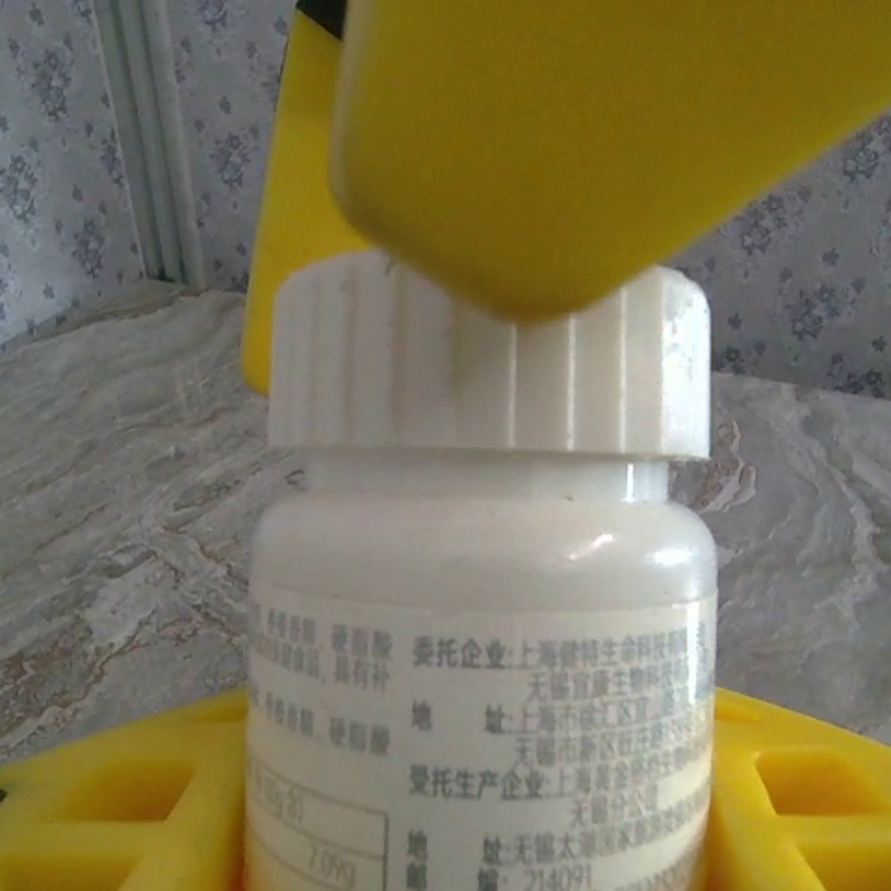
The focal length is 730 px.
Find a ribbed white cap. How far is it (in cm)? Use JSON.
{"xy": [385, 361], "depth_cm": 5.3}
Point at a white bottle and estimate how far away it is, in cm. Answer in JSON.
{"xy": [483, 593], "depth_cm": 5.0}
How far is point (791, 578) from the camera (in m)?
0.379
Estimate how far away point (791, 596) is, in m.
0.367
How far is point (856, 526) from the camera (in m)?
0.419
